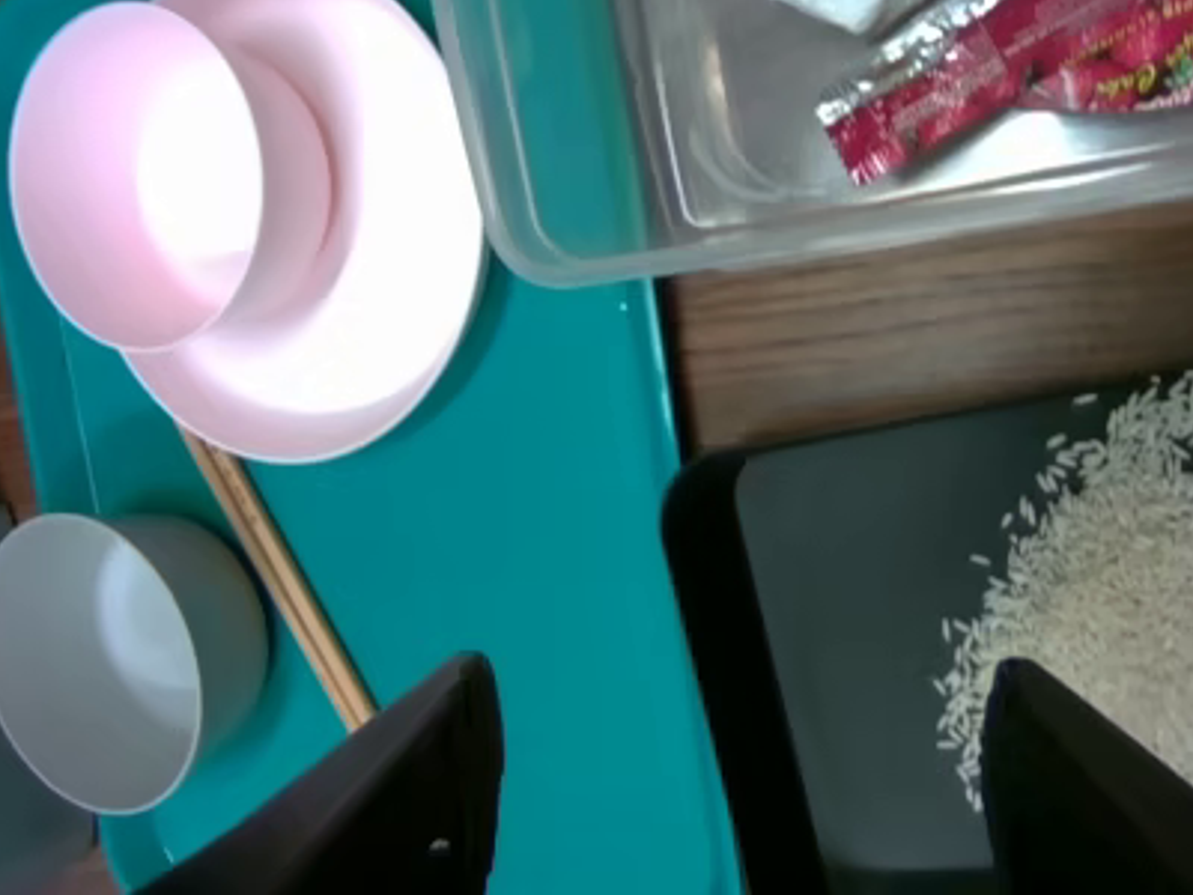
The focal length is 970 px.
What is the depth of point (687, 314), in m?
0.332
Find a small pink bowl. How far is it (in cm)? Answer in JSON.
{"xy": [171, 195], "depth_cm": 38.5}
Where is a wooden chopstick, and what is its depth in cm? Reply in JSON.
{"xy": [225, 475], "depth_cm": 39.5}
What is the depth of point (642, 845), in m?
0.357
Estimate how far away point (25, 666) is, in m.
0.396
